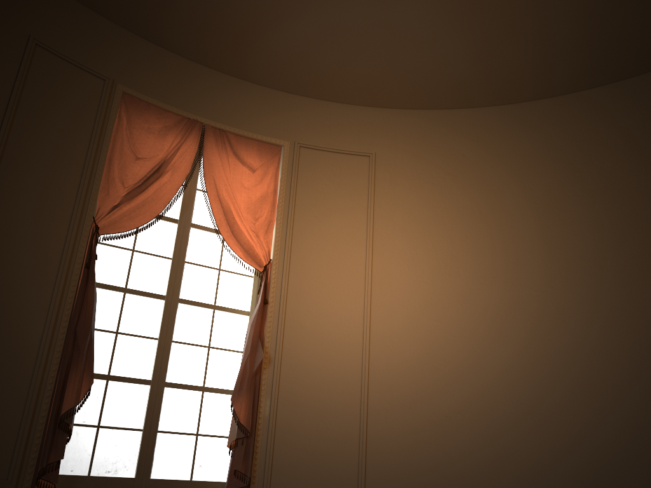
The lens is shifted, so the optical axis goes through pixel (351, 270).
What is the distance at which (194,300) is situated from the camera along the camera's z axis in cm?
425

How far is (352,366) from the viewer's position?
4227 mm

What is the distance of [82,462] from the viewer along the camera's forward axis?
3579 millimetres

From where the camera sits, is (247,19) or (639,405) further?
(247,19)

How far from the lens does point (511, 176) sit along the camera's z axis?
15.5ft

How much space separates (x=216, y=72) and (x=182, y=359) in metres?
2.39

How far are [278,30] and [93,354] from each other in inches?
106

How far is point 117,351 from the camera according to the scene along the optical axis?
388cm

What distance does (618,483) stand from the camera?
145 inches

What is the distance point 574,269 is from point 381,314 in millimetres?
1505

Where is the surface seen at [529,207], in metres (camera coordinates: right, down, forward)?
(1.44, -0.51, 4.57)

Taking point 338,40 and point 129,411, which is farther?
point 338,40

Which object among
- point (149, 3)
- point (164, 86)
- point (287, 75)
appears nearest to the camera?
point (149, 3)

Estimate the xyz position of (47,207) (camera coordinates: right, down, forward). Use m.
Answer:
(-1.95, -0.40, 3.62)

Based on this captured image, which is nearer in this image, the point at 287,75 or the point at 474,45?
the point at 474,45

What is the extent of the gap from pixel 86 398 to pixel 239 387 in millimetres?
972

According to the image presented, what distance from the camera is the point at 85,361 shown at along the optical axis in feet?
11.2

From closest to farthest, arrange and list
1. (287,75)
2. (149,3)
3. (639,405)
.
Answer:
(639,405) < (149,3) < (287,75)

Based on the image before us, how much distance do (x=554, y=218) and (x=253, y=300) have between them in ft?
8.11

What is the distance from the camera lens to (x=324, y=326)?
4305 mm

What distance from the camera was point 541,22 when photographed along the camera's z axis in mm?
4095

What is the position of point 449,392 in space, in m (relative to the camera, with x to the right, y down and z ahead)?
(0.72, 0.90, 4.17)

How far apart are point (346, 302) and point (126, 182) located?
183cm
